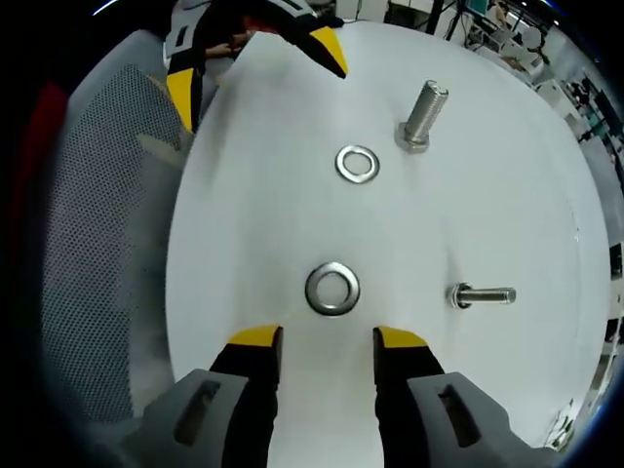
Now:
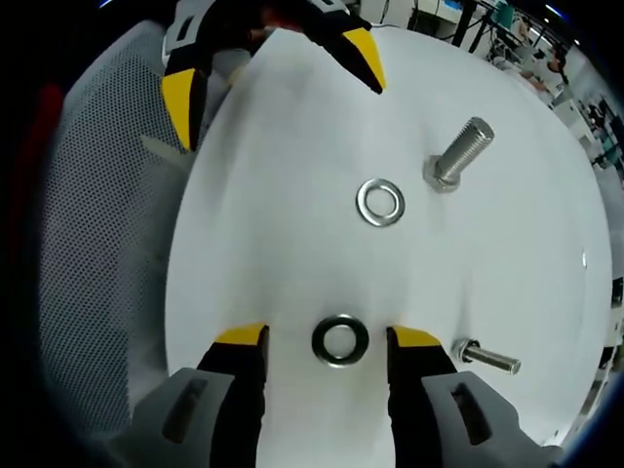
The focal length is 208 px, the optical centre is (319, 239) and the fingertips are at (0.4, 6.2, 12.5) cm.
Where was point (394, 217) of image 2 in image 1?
[371, 175]
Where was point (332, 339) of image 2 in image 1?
[324, 287]
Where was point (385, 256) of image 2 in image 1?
[366, 209]
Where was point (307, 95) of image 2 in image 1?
[286, 85]
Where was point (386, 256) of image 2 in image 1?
[367, 209]
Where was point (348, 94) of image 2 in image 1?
[321, 80]
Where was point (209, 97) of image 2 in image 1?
[203, 93]
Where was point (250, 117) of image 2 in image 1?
[238, 109]
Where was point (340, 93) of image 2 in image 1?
[314, 80]
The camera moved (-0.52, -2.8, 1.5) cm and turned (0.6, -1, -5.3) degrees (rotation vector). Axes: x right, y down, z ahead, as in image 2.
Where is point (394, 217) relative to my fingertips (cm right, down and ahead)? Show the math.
Match in image 1: (371, 175)
Lens distortion: small
With the camera's turn undone = (371, 175) rotated by (-0.6, 1, 5.3) degrees = (380, 182)
Shift in y = 182 - 217 = -35 px
Pixels from centre = 182 - 239 = -57 px
Depth = (focal length * move down - pixels from centre * move ahead) / shift = (208 * (-2.8) - (-57) * 1.5) / (-35) = (-582.4 - (-85.5)) / (-35) = -496.9 / (-35) = 14.2 cm
Right of the camera ≈ 5.4 cm
Down from the camera ≈ -1.5 cm
Offset = (right, down, depth) - fingertips = (5.4, -1.5, 14.2) - (0.4, 6.2, 12.5) = (5.0, -7.7, 1.7) cm
Would closing now pinch that exact spot? no
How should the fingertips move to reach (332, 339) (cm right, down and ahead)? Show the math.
Match in image 1: (324, 287)
Lens distortion: too large to triangulate
Depth by eye ≈ 12.0 cm
Right of the camera ≈ 0.9 cm
Down from the camera ≈ 6.3 cm
Offset = (right, down, depth) - fingertips = (0.9, 6.3, 12.0) - (0.4, 6.2, 12.5) = (0.5, 0.1, -0.5) cm
Would closing now pinch that exact spot? yes
